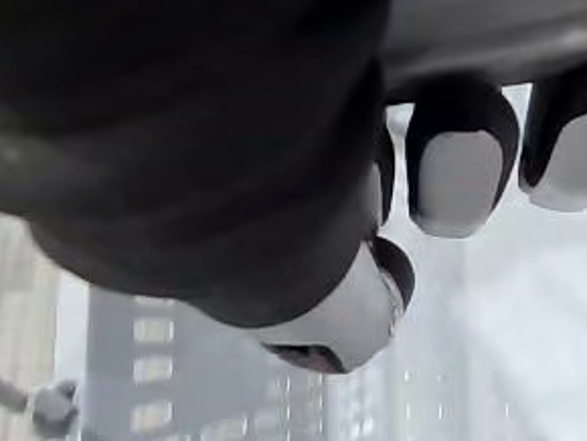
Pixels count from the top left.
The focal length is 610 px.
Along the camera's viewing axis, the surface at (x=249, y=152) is 6.3 centimetres out.
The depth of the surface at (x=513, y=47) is 8.5 centimetres.
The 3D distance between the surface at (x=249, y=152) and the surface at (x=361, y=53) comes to 1.5 centimetres.
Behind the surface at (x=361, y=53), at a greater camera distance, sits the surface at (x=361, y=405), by 32.2 centimetres.
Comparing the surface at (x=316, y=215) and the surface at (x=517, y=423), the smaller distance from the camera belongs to the surface at (x=316, y=215).
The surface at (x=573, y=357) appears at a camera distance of 35.7 centimetres.
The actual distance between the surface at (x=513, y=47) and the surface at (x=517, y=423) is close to 32.6 centimetres.
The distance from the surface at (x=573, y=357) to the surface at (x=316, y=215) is 34.0 centimetres.
